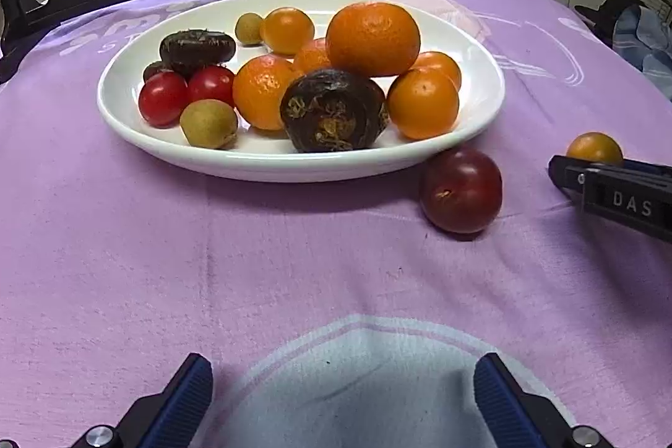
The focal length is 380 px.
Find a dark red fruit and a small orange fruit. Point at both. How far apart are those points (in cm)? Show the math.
Dark red fruit: at (463, 182), depth ≈ 15.1 cm
Small orange fruit: at (373, 40), depth ≈ 14.9 cm
Gap across the image ≈ 7.5 cm
Depth gap = 15.1 - 14.9 = 0.2 cm
Distance = √(gap across the image² + depth gap²) = √(7.5² + 0.2²) = 7.5 cm
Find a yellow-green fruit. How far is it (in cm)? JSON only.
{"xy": [208, 121], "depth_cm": 16.1}
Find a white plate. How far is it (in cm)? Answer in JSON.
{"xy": [260, 158], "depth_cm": 13.5}
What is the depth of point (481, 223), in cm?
15.8
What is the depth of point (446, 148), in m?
0.154
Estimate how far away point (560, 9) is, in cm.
41.7
